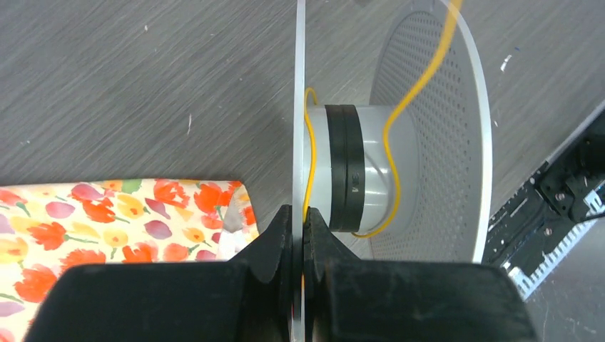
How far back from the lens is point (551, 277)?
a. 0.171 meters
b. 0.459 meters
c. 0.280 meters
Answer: b. 0.459 meters
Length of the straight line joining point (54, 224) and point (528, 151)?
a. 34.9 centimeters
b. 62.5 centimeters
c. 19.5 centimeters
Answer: b. 62.5 centimeters
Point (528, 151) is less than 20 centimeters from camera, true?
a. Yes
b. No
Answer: b. No
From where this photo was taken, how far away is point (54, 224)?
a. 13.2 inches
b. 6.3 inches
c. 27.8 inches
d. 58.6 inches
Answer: a. 13.2 inches
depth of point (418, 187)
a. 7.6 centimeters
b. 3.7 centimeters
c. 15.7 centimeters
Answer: c. 15.7 centimeters
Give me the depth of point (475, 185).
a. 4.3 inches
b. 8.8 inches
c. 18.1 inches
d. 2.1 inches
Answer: a. 4.3 inches
